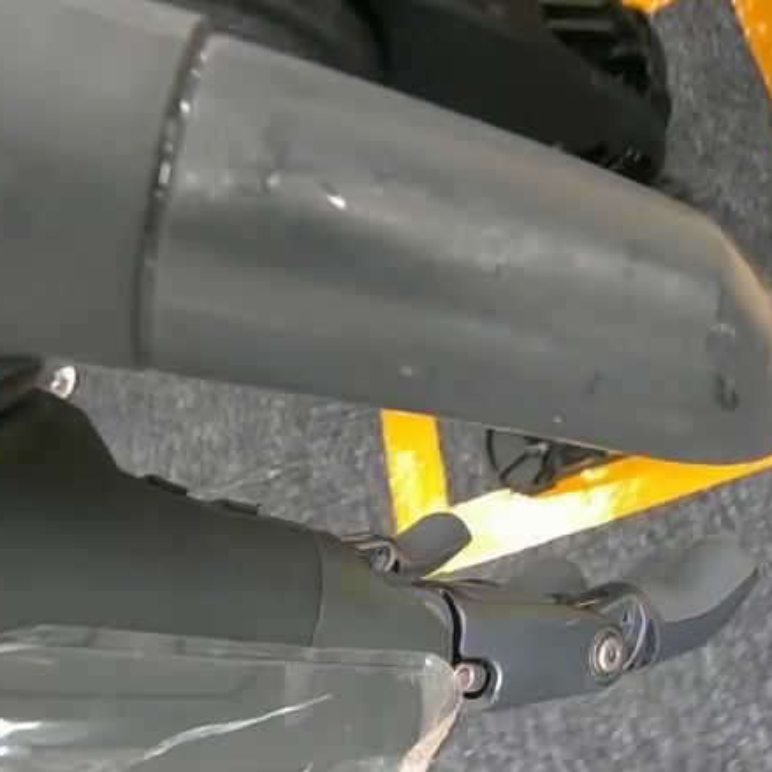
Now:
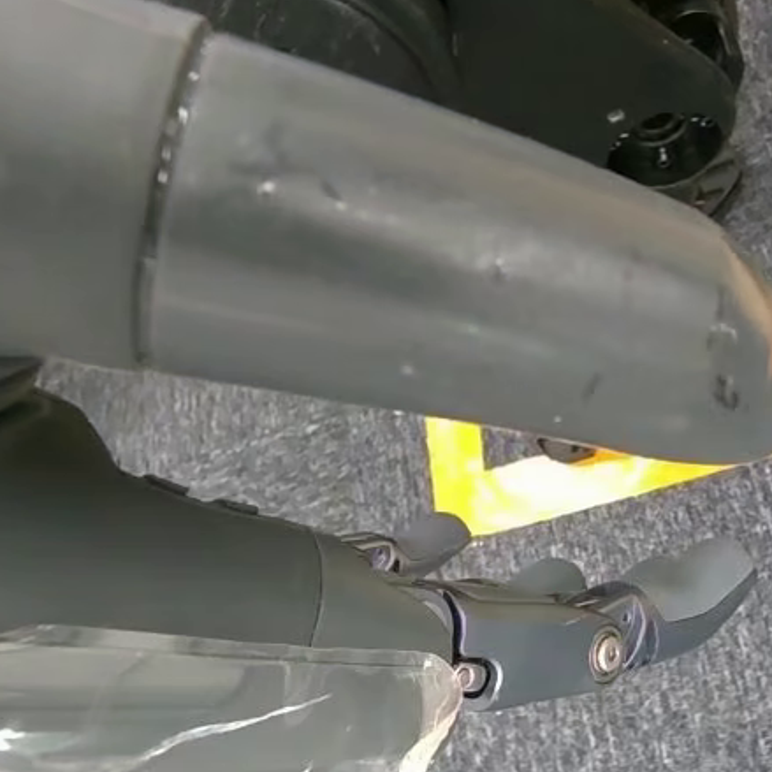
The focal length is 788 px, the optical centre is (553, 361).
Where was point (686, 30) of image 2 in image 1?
[616, 68]
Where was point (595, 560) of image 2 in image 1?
hidden
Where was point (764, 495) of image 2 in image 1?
[722, 517]
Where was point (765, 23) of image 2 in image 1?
[704, 67]
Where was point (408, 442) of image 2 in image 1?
[371, 483]
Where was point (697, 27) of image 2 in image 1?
[626, 65]
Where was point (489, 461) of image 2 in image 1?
[452, 498]
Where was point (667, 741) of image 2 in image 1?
[638, 769]
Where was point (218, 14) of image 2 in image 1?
hidden
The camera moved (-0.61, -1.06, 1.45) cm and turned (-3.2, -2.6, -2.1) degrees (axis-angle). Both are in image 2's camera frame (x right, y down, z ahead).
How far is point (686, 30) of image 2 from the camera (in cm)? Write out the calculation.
Match in image 1: (616, 68)
Lens distortion: small
With the camera's turn undone = (616, 68) rotated by (3.2, 2.6, 2.1) degrees = (666, 18)
Disparity in x = 666 - 686 = -20 px
Pixels from centre = 666 - 553 = 113 px
Depth = (focal length × move right - pixels from centre × move ahead) / disparity = (788 × (-0.61) - 113 × 1.45) / (-20) = (-480.68 - 163.85) / (-20) = -644.53 / (-20) = 32.2 cm
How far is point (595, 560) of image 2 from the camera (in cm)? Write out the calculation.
Match in image 1: hidden, so can't triangulate
Estimated depth ≈ 75.1 cm
